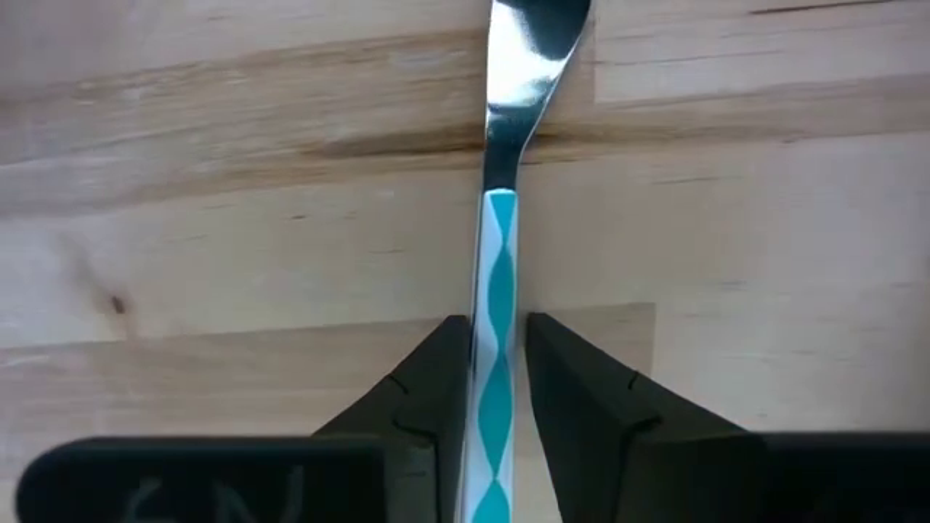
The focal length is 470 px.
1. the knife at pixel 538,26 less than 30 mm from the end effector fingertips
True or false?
false
